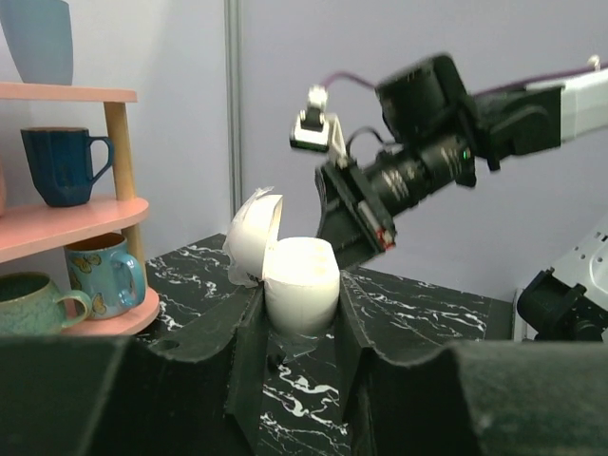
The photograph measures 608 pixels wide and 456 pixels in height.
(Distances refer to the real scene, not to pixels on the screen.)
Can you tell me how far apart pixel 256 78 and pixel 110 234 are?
1.843 ft

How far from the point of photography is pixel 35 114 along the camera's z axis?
60.3cm

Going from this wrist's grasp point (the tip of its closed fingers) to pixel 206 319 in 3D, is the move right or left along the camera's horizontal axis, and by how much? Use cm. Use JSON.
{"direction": "left", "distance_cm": 2.2}

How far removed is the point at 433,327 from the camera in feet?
2.038

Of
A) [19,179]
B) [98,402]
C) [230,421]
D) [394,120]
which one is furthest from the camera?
[19,179]

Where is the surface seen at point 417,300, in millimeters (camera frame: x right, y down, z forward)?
(215, 133, 709)

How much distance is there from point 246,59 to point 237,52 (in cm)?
3.0

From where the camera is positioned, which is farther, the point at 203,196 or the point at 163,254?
the point at 203,196

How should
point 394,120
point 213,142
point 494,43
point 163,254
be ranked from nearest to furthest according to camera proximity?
point 394,120, point 494,43, point 163,254, point 213,142

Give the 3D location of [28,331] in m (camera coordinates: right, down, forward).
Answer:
(-0.344, 0.124, 0.456)

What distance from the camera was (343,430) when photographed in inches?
2.87

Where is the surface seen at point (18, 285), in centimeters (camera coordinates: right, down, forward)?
(-39.1, 7.4, 49.9)

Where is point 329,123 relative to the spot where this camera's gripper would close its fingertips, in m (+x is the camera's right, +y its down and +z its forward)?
(0.025, -0.123, 0.209)

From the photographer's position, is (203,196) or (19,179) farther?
(203,196)

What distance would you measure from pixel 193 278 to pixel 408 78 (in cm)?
59.7

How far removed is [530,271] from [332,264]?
2.496 ft

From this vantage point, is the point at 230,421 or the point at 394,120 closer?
the point at 230,421

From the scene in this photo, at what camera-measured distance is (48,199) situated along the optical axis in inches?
21.12

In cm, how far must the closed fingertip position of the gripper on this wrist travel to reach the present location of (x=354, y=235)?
20.4

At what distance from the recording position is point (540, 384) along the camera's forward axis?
0.104 ft

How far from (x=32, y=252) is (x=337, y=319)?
453mm

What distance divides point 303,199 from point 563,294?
0.631 metres

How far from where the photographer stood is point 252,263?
0.374 ft

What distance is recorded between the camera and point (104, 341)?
3.4 cm

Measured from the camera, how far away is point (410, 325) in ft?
2.051

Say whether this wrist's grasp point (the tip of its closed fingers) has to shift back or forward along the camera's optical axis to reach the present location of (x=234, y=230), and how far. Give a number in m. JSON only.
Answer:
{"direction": "back", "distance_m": 0.033}

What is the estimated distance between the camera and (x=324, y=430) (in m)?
0.414
